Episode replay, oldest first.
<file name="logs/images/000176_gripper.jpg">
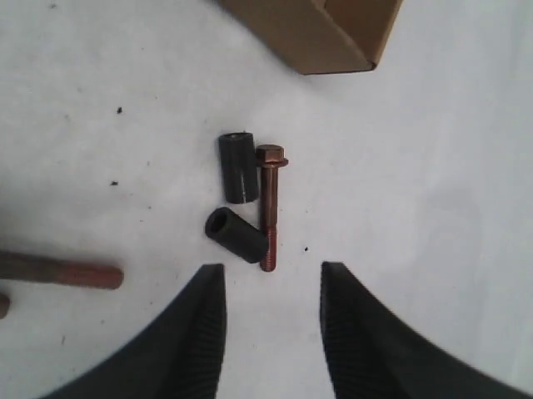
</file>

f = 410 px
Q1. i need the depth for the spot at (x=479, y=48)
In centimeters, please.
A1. 37.6cm from the camera.

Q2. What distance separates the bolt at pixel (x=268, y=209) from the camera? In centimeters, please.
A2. I'd estimate 22.7cm.

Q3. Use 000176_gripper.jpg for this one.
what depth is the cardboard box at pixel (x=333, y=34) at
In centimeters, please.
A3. Around 17.7cm.

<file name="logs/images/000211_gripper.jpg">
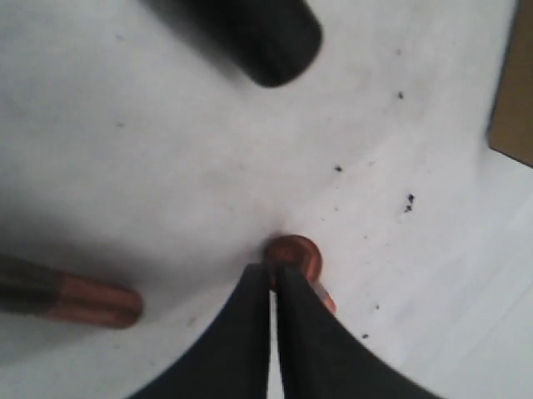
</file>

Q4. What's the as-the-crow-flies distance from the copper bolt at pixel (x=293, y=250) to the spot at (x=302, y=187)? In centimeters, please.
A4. They're about 2.0cm apart.

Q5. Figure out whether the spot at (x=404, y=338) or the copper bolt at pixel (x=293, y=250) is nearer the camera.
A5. The copper bolt at pixel (x=293, y=250) is in front.

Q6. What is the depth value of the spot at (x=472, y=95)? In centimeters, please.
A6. The camera is 17.3cm from the spot at (x=472, y=95).

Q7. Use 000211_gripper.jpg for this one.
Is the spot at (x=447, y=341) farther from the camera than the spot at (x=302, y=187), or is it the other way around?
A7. That would be the spot at (x=447, y=341).

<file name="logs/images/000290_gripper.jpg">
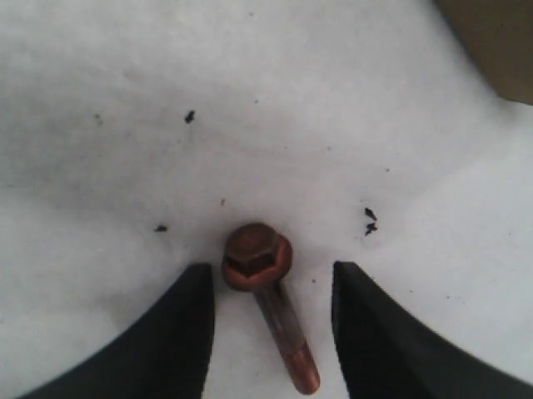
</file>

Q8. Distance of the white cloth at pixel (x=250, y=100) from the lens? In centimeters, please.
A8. I'd estimate 10.3cm.

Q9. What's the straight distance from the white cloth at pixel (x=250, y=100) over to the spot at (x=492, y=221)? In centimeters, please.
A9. ~11.3cm

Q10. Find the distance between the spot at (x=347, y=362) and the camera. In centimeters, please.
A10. I'd say 10.3cm.

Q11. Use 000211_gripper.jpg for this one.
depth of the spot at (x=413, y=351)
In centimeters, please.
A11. Around 36.1cm.

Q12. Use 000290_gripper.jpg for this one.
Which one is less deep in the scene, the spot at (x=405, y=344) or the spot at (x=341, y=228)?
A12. The spot at (x=405, y=344) is closer to the camera.

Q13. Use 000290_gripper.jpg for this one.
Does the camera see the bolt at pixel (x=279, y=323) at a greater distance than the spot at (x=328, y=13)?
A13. Yes

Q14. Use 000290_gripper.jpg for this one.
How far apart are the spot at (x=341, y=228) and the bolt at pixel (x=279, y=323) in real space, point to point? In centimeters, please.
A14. Roughly 3.6cm in a straight line.

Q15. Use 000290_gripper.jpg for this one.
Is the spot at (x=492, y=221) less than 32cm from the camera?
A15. Yes

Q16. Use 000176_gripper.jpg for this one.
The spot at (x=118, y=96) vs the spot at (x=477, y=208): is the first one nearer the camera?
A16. Yes

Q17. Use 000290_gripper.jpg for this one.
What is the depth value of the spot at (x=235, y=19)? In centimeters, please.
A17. It's roughly 9.5cm from the lens.

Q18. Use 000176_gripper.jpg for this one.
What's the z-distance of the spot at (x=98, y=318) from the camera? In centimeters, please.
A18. Roughly 18.1cm from the viewpoint.

